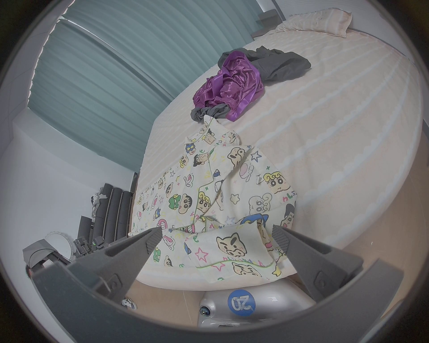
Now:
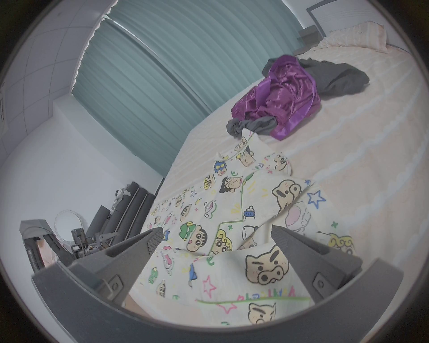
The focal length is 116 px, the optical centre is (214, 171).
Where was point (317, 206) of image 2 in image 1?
[257, 160]
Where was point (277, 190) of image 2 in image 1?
[230, 155]
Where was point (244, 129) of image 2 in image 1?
[205, 115]
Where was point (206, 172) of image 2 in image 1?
[179, 155]
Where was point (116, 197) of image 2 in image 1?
[93, 204]
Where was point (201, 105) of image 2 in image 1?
[161, 92]
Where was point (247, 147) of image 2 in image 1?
[209, 129]
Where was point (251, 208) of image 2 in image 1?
[217, 170]
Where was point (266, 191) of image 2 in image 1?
[224, 157]
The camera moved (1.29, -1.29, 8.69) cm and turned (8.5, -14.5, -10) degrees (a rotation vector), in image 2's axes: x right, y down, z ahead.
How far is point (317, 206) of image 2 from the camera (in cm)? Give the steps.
In image 1: (257, 160)
Lens distortion: too large to triangulate
Depth by eye: about 11.2 cm
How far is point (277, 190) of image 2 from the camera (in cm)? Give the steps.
In image 1: (230, 155)
Lens distortion: too large to triangulate
Depth by eye: about 14.2 cm
